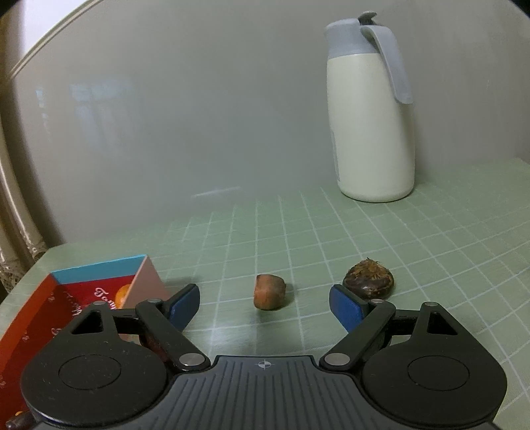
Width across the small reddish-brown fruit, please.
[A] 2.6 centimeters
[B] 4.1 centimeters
A
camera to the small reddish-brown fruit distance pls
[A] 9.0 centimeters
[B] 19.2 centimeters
B
